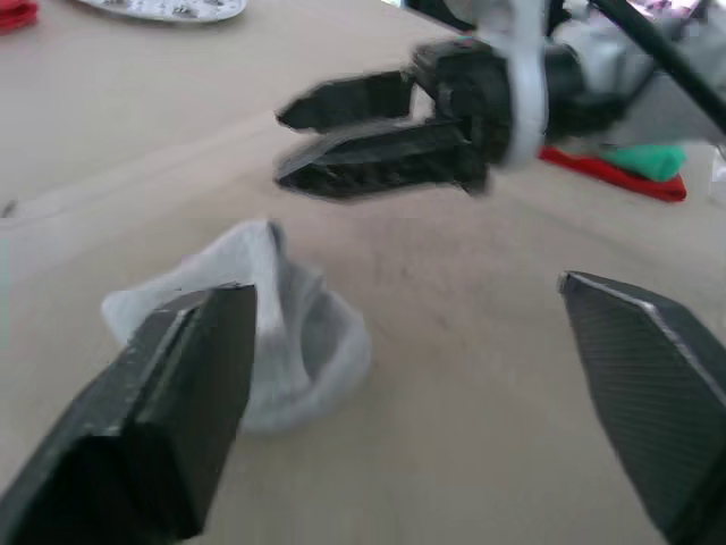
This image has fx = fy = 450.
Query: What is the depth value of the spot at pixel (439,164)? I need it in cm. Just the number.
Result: 18.1
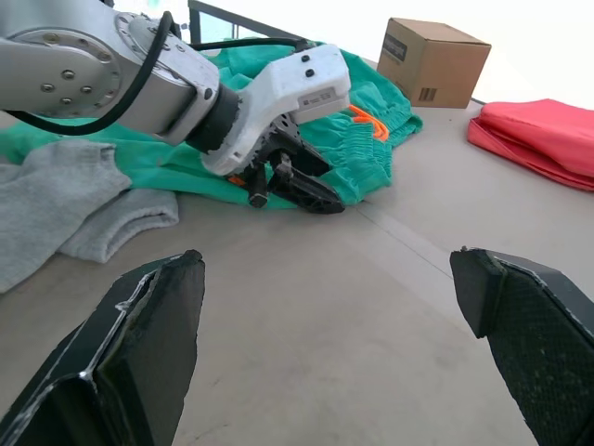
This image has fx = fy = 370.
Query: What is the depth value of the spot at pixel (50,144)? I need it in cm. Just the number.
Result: 30.4
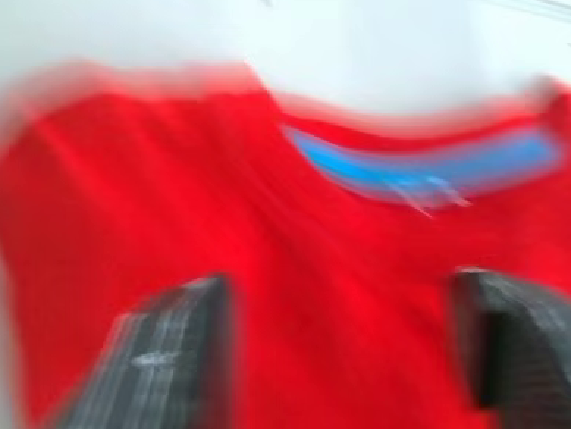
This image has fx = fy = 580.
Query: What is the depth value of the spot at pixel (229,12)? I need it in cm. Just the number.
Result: 21.3
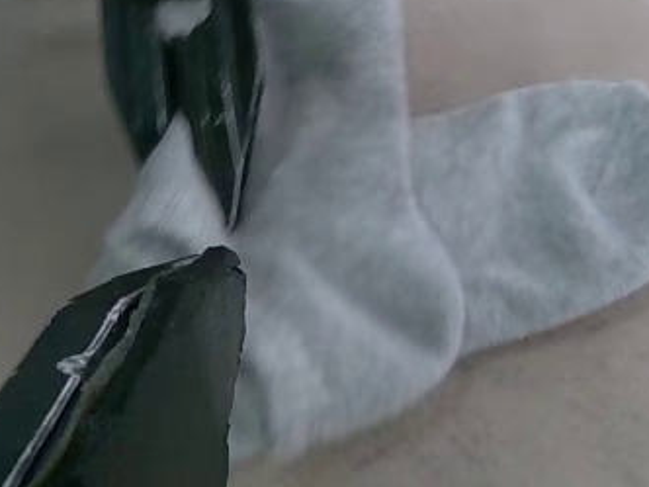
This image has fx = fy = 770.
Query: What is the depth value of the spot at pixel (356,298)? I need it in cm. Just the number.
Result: 19.1
